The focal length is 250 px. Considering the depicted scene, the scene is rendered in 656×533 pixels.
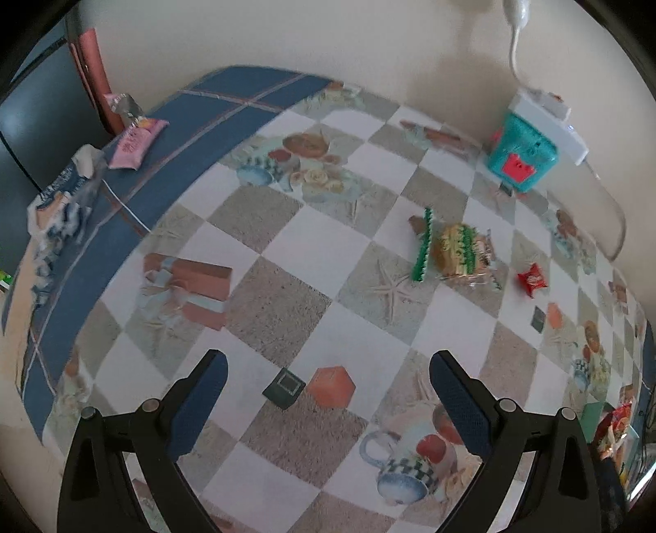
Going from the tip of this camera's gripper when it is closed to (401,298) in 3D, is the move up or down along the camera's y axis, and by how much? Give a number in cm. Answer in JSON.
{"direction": "up", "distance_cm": 2.2}

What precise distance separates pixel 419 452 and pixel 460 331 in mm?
100

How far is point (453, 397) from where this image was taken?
8.3 cm

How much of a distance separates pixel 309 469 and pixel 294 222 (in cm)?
19.2

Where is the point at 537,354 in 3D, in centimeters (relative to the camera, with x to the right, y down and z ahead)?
(20.5, 7.0, 17.3)

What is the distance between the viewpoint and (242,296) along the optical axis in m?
0.181

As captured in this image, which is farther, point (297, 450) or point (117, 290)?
point (117, 290)

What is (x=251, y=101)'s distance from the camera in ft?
0.961

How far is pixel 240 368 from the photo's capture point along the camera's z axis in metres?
0.161

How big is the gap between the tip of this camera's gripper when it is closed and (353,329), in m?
0.050

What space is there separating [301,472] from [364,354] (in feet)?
0.317

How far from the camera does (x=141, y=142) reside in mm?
223

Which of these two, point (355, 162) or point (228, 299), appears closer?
point (228, 299)

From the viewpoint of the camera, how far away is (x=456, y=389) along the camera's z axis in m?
0.082

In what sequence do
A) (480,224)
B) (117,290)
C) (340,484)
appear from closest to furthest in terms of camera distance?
(340,484)
(117,290)
(480,224)

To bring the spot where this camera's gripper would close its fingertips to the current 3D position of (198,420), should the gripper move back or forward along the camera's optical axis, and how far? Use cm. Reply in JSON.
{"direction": "back", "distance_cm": 5.8}

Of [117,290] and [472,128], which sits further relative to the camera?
[472,128]

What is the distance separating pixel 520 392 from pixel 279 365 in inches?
8.30

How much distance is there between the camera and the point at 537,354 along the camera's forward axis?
173 millimetres

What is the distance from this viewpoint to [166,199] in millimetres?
214

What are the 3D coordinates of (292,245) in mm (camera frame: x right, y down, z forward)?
(-27, -29, 200)

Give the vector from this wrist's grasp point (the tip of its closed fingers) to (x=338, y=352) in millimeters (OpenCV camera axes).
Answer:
(9, 14, 39)

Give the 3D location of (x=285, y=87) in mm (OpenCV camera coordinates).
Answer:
(-67, -315, 314)

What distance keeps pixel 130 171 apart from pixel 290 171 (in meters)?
0.226

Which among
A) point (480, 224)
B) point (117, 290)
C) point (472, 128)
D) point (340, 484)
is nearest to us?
point (340, 484)

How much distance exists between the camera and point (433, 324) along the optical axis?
181 millimetres

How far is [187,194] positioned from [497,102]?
41.7 centimetres
